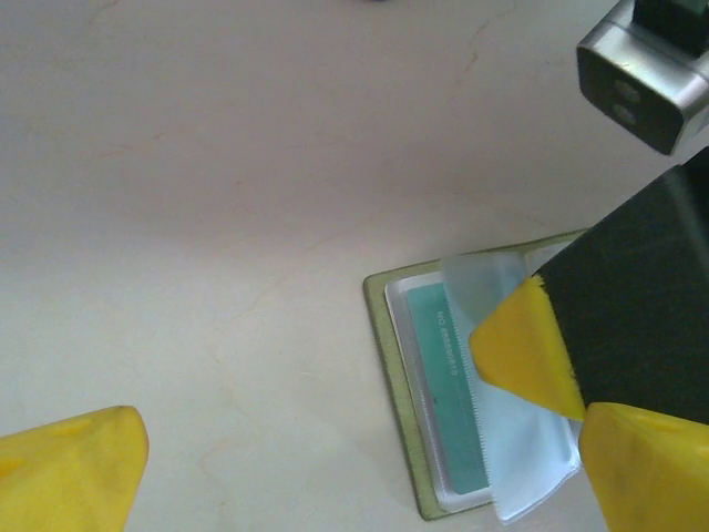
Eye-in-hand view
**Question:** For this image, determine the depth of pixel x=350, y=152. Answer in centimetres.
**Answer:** 21.1

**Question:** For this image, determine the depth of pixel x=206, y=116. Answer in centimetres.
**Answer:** 20.2

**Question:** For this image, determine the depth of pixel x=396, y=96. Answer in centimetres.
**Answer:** 22.2

